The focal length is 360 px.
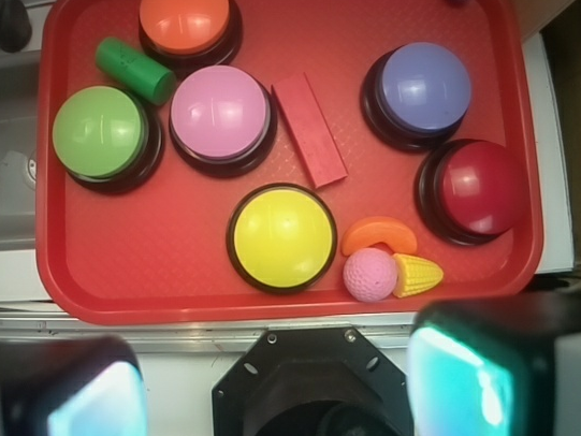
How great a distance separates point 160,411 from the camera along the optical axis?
268 millimetres

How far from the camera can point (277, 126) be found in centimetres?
29.4

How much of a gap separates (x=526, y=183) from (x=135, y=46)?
1.122 feet

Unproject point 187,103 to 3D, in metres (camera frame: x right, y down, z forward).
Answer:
(-0.075, -0.084, 0.258)

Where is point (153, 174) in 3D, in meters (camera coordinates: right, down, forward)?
(-0.112, -0.036, 0.287)

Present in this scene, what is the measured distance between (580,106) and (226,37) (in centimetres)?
31.1

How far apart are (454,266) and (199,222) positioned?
0.694 feet

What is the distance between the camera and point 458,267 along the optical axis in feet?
0.95

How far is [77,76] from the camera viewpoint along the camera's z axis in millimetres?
293

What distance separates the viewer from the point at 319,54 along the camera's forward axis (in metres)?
0.30

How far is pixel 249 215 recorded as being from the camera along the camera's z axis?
0.830 feet

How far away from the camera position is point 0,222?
28.0 cm

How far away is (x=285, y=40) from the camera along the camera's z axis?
11.87 inches

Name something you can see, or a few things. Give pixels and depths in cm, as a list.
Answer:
- yellow button (281, 234): 25.0 cm
- purple button (422, 88): 26.8 cm
- red tray (169, 279): 27.9 cm
- red button (480, 189): 26.5 cm
- red block (311, 130): 27.9 cm
- pink button (221, 115): 25.7 cm

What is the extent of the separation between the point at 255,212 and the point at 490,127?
0.705 ft
